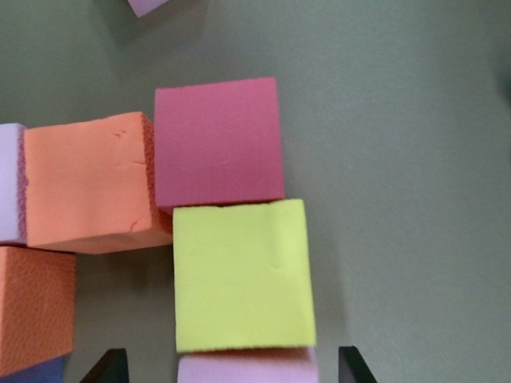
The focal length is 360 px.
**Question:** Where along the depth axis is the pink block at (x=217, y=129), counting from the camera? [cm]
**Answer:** ~16.5 cm

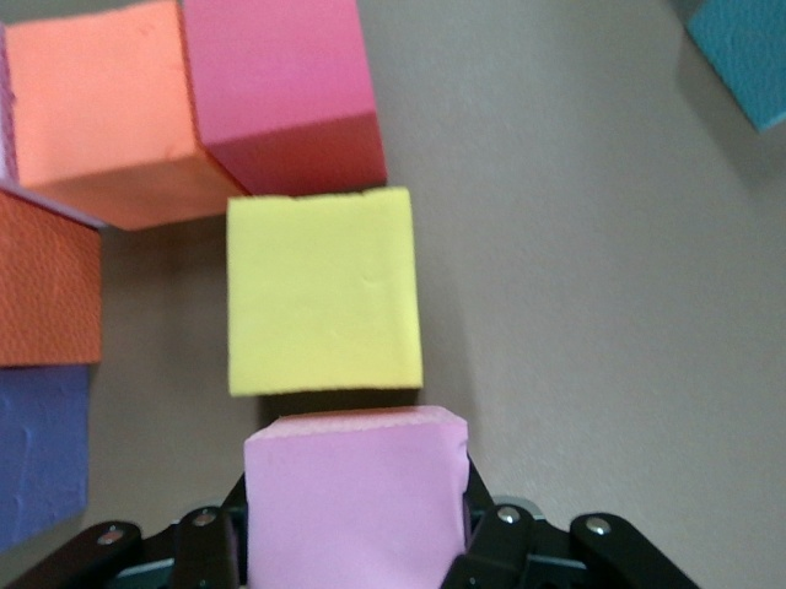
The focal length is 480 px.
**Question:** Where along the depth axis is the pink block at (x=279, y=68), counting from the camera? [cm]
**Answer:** ~15.7 cm

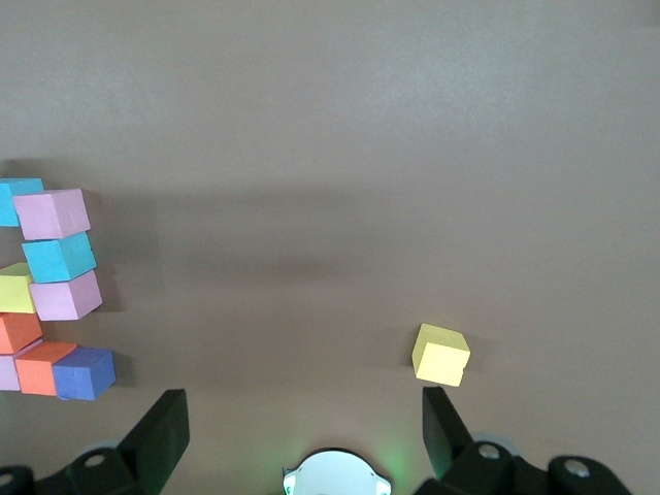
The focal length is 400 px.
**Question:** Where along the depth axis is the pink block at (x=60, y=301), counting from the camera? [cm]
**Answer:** ~58.3 cm

